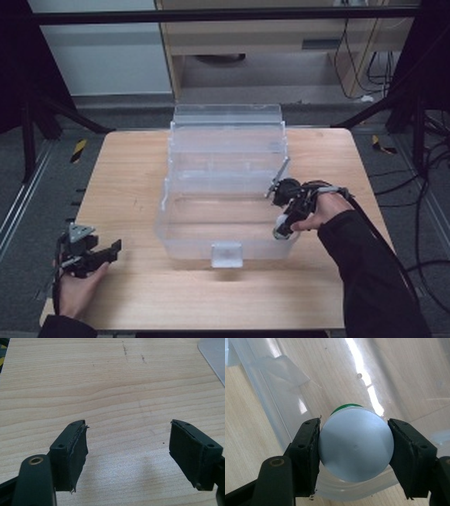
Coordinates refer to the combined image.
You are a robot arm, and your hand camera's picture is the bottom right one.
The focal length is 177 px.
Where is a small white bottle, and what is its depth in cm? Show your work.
Location: (355, 447)
Opposite edges: (325, 424), (387, 466)
Size in the image = √((387 - 325)² + (466 - 424)²) = 75 px
Physical size ≈ 3.7 cm
Depth = focal length · physical size / size in the image = 177 · 3.7 / 75 = 8.7 cm
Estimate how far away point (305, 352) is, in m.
0.199
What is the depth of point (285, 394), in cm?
20.3
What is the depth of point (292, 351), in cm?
19.9
